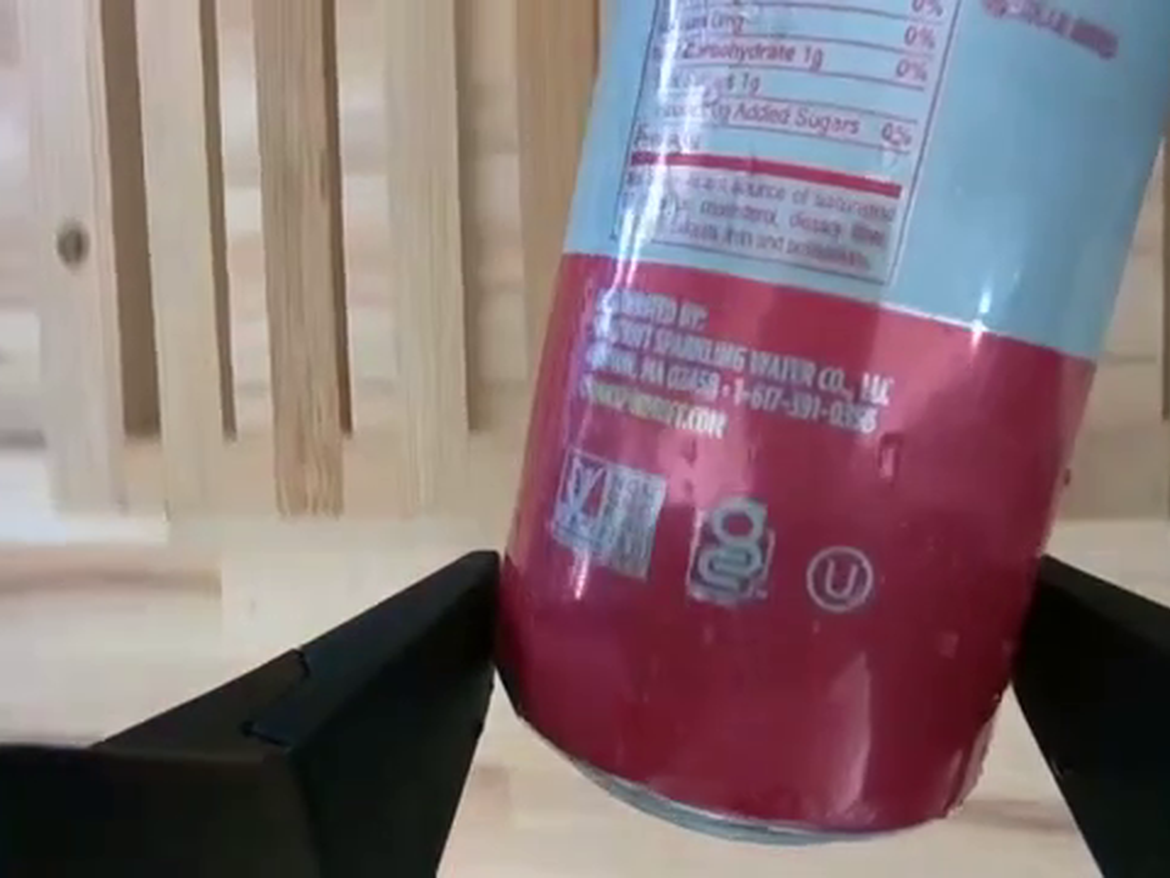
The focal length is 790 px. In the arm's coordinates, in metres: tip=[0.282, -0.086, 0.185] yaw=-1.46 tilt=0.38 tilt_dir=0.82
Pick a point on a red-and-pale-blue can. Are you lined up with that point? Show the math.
Red-and-pale-blue can: at (825, 418)
Where the gripper would land: (757, 576)
Gap right in the picture ≈ 0.012 m
Gap up in the picture ≈ 0.023 m
Picture right, in the arm's axes = (cos(yaw), sin(yaw)) = (cos(-1.46), sin(-1.46)) = (0.111, -0.994)
Picture up, in the arm's axes = (-sin(yaw), cos(yaw)) = (0.994, 0.111)
Move = gap right * picture right + gap up * picture up = 0.012 * (0.111, -0.994) + 0.023 * (0.994, 0.111) = (0.024, -0.009) m
New position = tip + move = (0.282, -0.086) + (0.024, -0.009) = (0.306, -0.095) m
Length of the move = sqrt(0.024^2 + (-0.009)^2) = 0.026 m
Lined up (within 0.02 m)? 0.026 >= 0.02, so no
